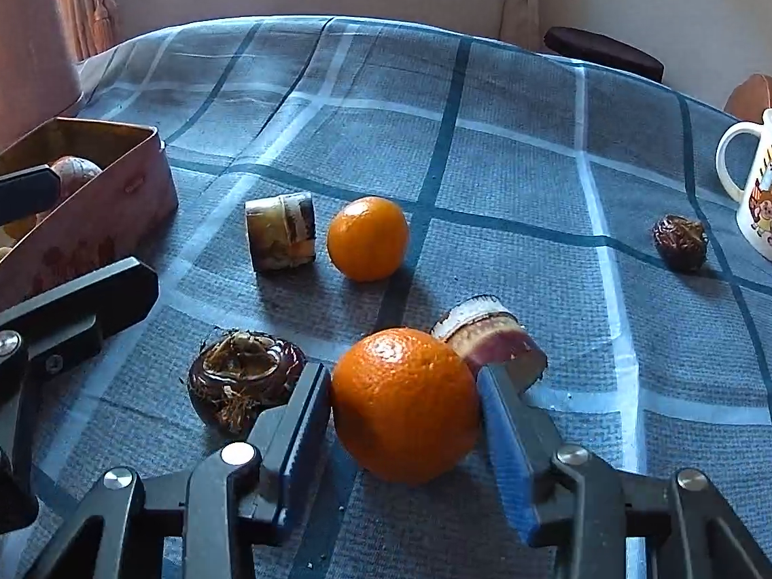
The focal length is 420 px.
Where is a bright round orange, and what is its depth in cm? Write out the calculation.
Location: (367, 234)
Endpoints: (367, 197), (367, 281)
Apparent span = 281 − 197 = 84 px
Real span ≈ 3.6 cm
Distance from the camera = focal length × real span ÷ apparent span = 420 × 3.6 ÷ 84 = 18.0 cm
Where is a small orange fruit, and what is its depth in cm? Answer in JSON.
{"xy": [405, 403], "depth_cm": 10.2}
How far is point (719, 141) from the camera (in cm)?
28.0
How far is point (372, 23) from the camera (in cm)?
33.8
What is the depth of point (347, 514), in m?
0.11
